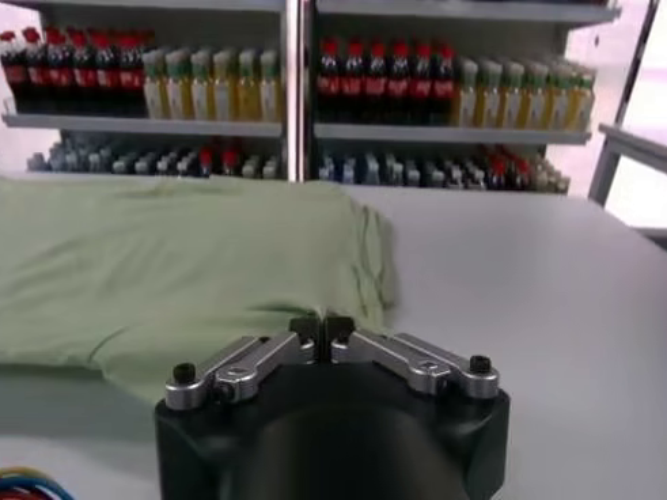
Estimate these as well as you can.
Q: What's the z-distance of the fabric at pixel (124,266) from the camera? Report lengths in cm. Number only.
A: 43.0
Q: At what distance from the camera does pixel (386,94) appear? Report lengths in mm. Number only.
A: 1399
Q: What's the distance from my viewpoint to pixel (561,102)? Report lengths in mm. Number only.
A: 1389
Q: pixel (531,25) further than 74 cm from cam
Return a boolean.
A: true
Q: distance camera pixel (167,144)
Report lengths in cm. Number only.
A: 169.9
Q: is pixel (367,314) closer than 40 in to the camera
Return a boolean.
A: true
